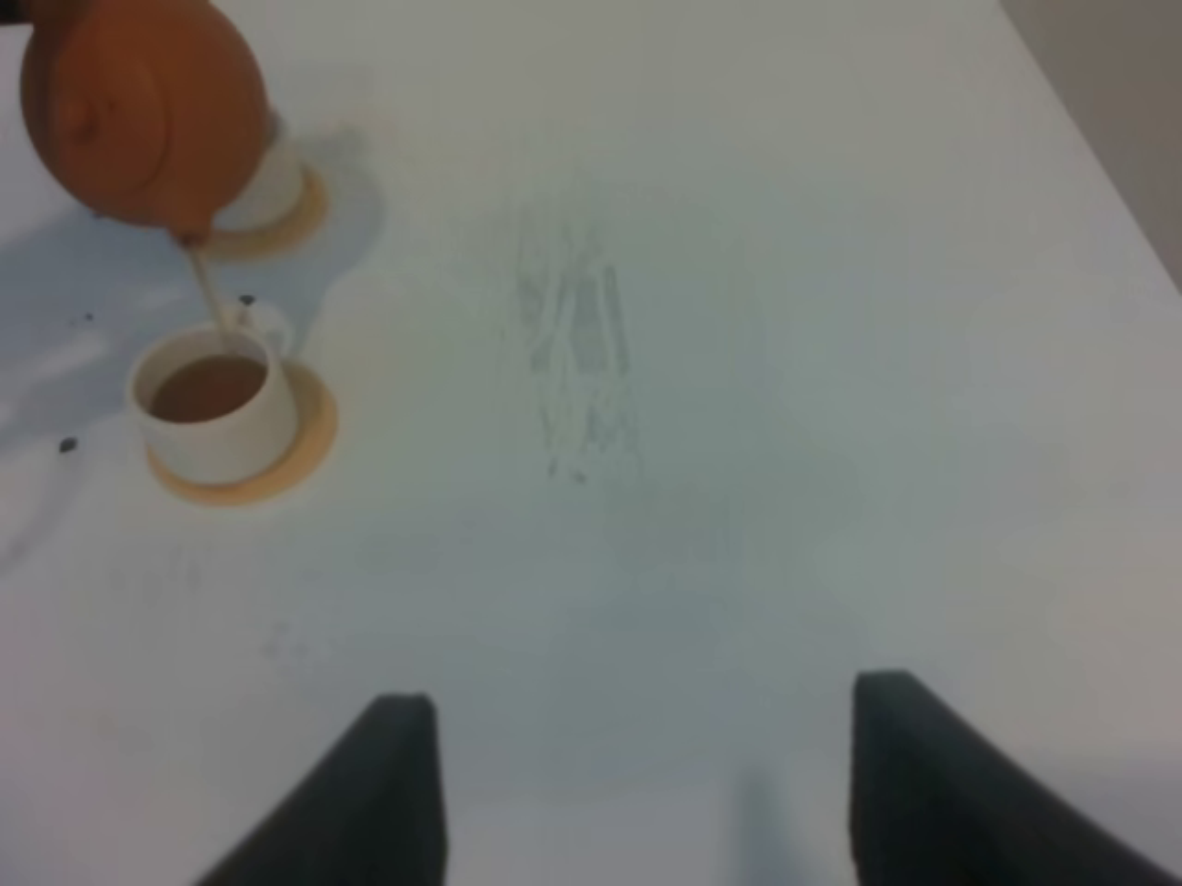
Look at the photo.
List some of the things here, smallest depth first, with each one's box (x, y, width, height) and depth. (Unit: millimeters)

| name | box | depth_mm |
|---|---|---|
| white cup | [126, 323, 173, 162] | 418 |
| round wooden coaster | [146, 362, 192, 144] | 462 |
| white cup | [214, 111, 89, 122] | 516 |
| round wooden coaster | [203, 166, 126, 96] | 536 |

